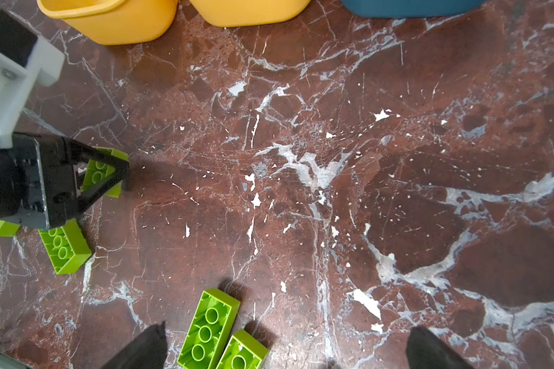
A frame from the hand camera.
Q: I need the small green brick @ (218, 308) at the yellow tub @ (118, 9). Do I move it left or right in the picture?
A: Left
Q: Which way along the image's horizontal axis does the lime green lego @ (240, 364) need to go to meet the yellow tub @ (118, 9)? Reply with left or right.
A: Left
Q: To bring the small green brick @ (218, 308) over to the lime green lego @ (240, 364), does the robot need to move it down or up in the image?
A: Down
